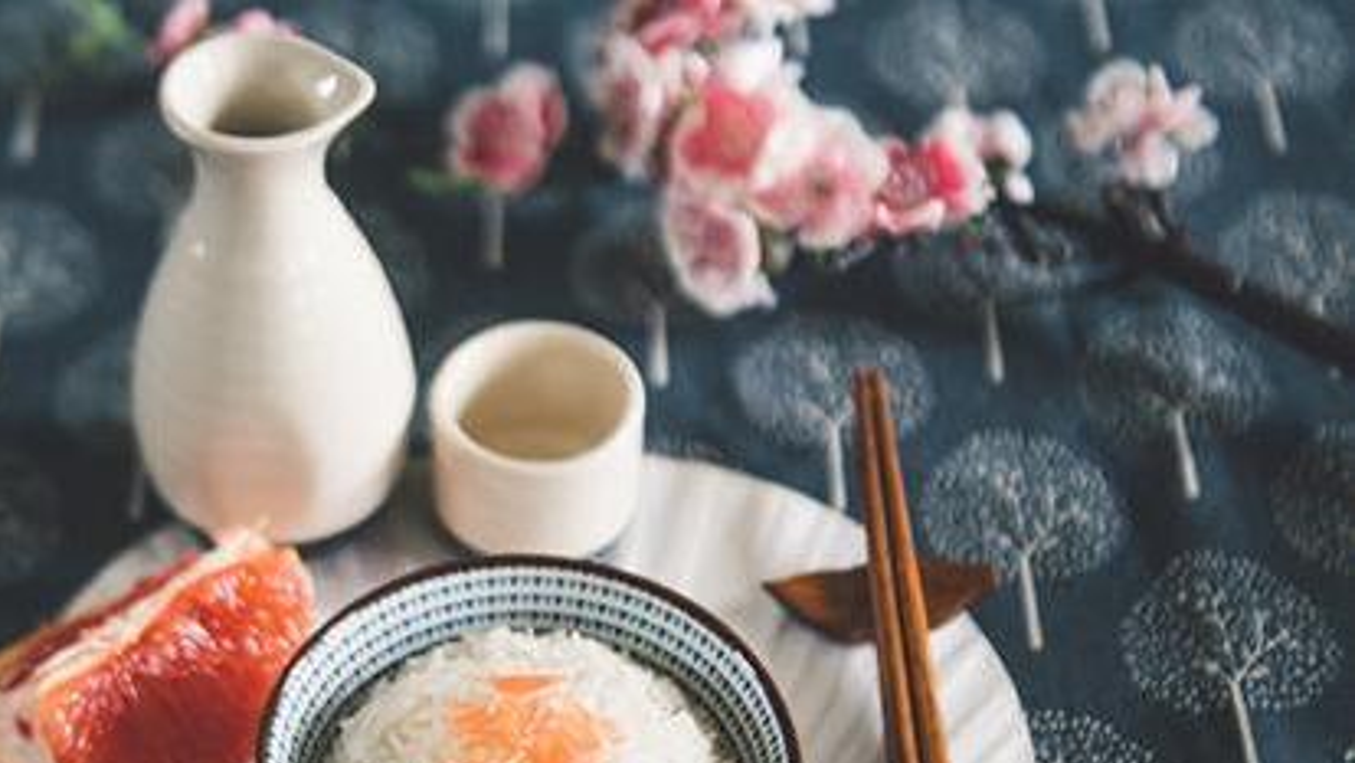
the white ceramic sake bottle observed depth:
0.736 m
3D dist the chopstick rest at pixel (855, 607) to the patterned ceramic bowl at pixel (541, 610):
0.084 m
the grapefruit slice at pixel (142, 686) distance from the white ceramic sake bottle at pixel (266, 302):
0.096 m
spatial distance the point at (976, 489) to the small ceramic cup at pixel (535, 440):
0.116 m
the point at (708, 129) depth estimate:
0.798 m
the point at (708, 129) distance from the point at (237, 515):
0.157 m
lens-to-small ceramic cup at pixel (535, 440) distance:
0.785 m
